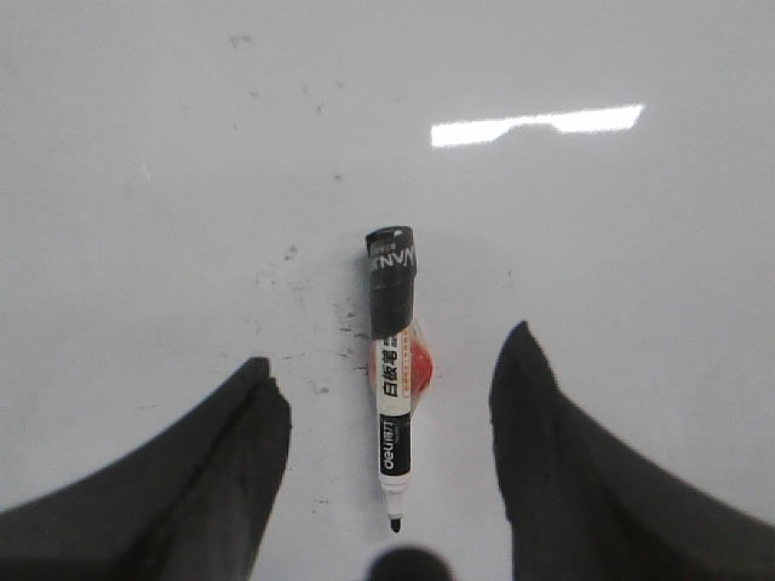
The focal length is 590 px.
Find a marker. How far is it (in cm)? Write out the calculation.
Pixel: (389, 245)
Opposite edges: (390, 226), (399, 529)
Apparent size = √((399 − 390)² + (529 − 226)²) = 303 px
Physical size ≈ 14.9 cm
Depth = focal length × physical size / apparent size = 590 × 14.9 / 303 = 29.0 cm
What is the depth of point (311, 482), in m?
0.308
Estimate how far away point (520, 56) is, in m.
0.280
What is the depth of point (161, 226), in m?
0.297
